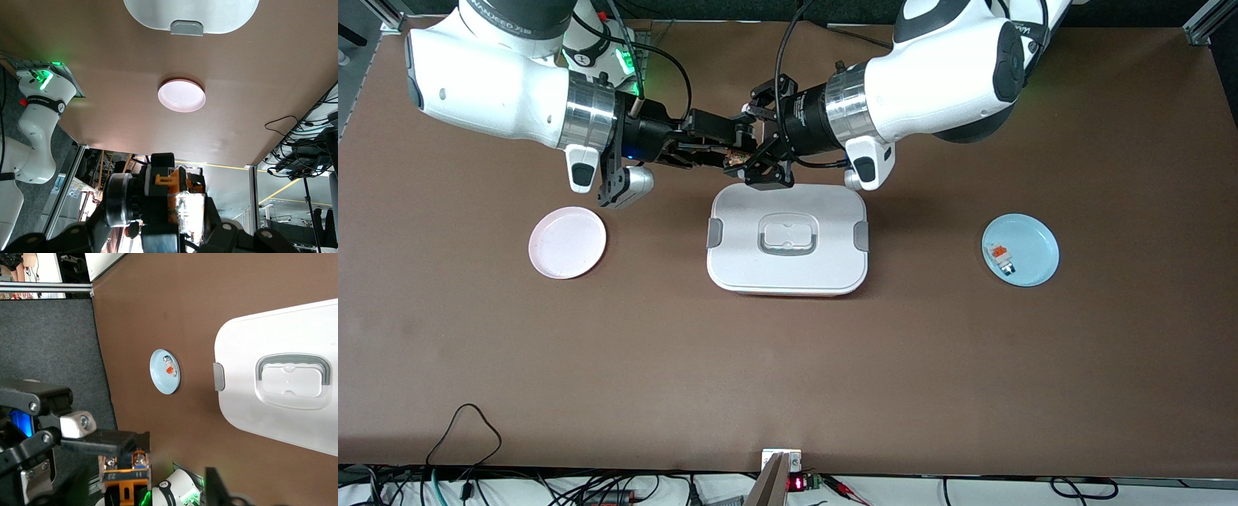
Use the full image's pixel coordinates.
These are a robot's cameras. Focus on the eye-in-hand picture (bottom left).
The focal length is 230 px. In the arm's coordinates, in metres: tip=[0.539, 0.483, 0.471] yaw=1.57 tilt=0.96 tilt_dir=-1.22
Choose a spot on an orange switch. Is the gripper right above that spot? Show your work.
Orange switch: at (125, 476)
Going straight down, the gripper lands at: (322, 381)
Error right in the image ≈ -0.024 m
Error up in the image ≈ -0.016 m
Image right, in the arm's axes = (cos(yaw), sin(yaw)) = (cos(1.57), sin(1.57)) = (0.001, 1.000)
Image up, in the arm's axes = (-sin(yaw), cos(yaw)) = (-1.000, 0.001)
Move = error right · image right + error up · image up = -0.024 · (0.001, 1.000) + (-0.016) · (-1.000, 0.001) = (0.016, -0.024) m
Goal = tip + move = (0.539, 0.483) + (0.016, -0.024) = (0.555, 0.459) m
Distance to move = √(0.016² + (-0.024)²) = 0.029 m
Lined up (within 0.02 m)? 0.029 ≥ 0.02, so no
